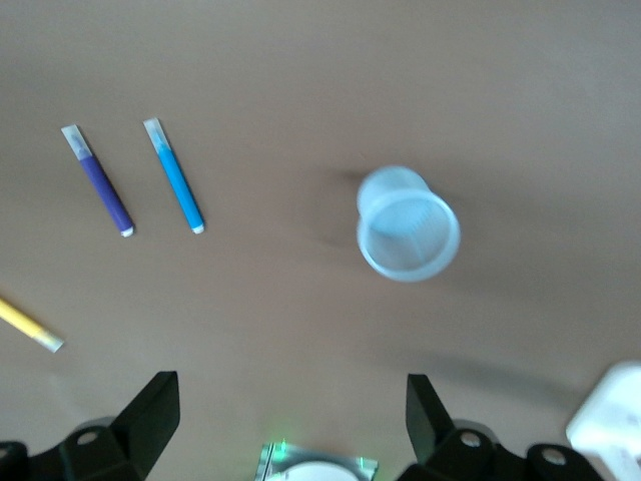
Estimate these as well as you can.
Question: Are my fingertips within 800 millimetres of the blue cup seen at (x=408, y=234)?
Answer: yes

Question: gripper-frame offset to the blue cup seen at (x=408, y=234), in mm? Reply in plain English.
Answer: Measured from the fingertips in the gripper's own frame, the blue cup seen at (x=408, y=234) lies 112 millimetres right, 35 millimetres up and 290 millimetres forward.

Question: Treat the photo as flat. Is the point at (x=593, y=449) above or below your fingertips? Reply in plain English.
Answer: In the photo, the point at (x=593, y=449) is below the fingertips.

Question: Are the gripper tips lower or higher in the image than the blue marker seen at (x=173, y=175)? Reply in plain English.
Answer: The gripper tips are lower in the image.

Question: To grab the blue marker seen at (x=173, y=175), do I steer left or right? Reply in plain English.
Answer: The blue marker seen at (x=173, y=175) lies to the gripper's left.

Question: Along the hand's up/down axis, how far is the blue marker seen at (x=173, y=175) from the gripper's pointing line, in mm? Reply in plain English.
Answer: Seen from the wrist camera, the blue marker seen at (x=173, y=175) sits off the gripper axis vertically, at 102 millimetres up.

